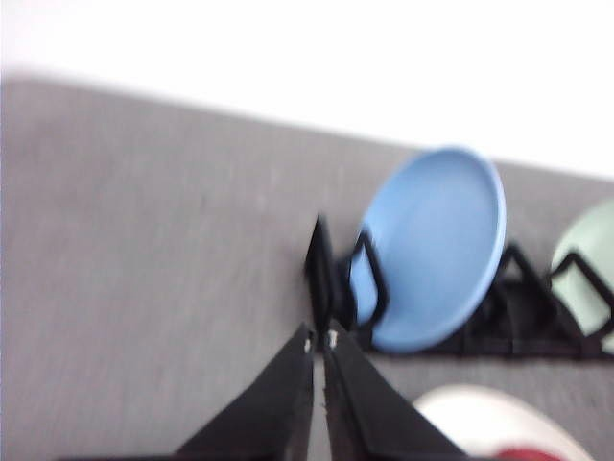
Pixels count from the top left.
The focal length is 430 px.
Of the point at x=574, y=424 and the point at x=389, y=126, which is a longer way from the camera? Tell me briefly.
Farther: the point at x=389, y=126
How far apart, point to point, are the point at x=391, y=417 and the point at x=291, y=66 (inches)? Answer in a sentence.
It's about 28.9 inches.
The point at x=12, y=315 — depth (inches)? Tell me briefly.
Approximately 15.4 inches.
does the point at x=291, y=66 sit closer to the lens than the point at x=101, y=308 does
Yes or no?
no
